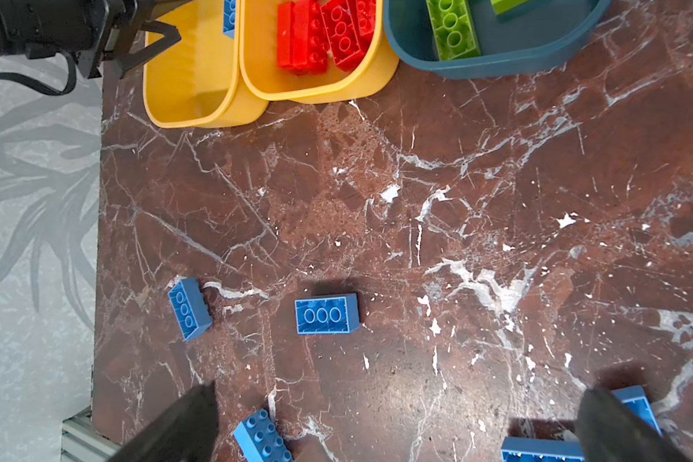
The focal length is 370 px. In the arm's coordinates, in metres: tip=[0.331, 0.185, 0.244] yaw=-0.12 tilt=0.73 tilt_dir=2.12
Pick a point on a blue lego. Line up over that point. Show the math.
Blue lego: at (270, 459)
Where the gripper would land: (526, 281)
Error right in the image ≈ -0.257 m
Error up in the image ≈ -0.185 m
Image right, in the arm's axes = (cos(yaw), sin(yaw)) = (cos(-0.12), sin(-0.12)) = (0.993, -0.120)
Image up, in the arm's axes = (-sin(yaw), cos(yaw)) = (0.120, 0.993)
Move = error right × image right + error up × image up = -0.257 × (0.993, -0.120) + (-0.185) × (0.120, 0.993) = (-0.277, -0.153) m
Target = tip + move = (0.331, 0.185) + (-0.277, -0.153) = (0.054, 0.032) m
Length of the move = √((-0.277)² + (-0.153)²) = 0.316 m
Lined up to begin with (within 0.02 m)? 0.316 ≥ 0.02, so no
